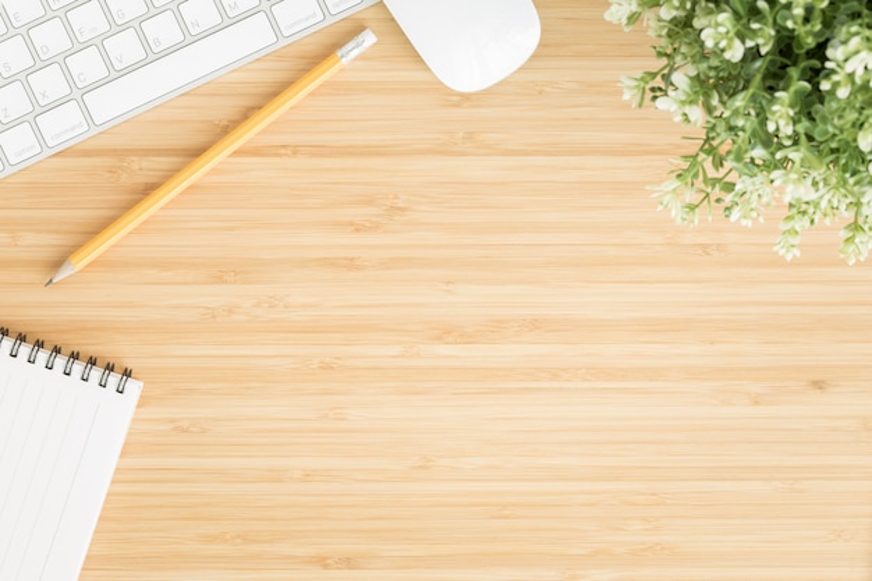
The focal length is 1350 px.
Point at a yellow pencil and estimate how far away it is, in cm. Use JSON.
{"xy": [213, 155], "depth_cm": 61.5}
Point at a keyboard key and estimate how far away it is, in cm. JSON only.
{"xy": [180, 68], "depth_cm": 61.7}
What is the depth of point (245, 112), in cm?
62.4
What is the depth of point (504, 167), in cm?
63.2
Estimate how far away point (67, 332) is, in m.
0.623
